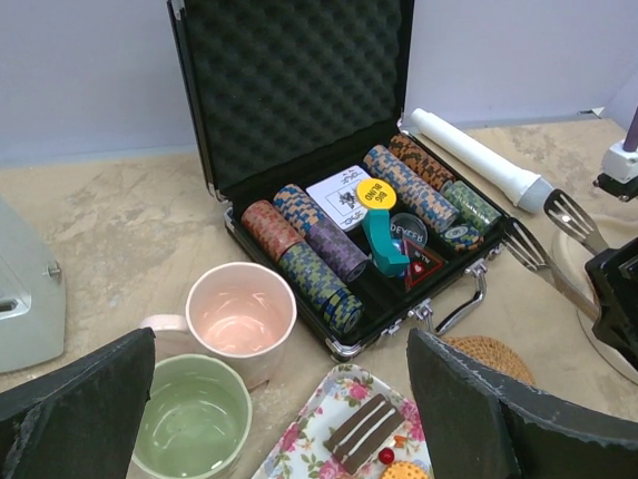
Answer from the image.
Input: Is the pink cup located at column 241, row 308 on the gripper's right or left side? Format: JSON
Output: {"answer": "left"}
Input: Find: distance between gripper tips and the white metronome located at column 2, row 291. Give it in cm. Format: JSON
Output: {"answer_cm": 28.7}
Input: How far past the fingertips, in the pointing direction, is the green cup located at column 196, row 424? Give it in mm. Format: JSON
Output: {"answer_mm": 64}
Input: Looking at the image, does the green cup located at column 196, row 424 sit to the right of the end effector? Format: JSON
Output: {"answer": false}
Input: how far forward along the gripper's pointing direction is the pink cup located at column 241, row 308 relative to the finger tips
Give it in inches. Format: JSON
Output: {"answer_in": 6.5}
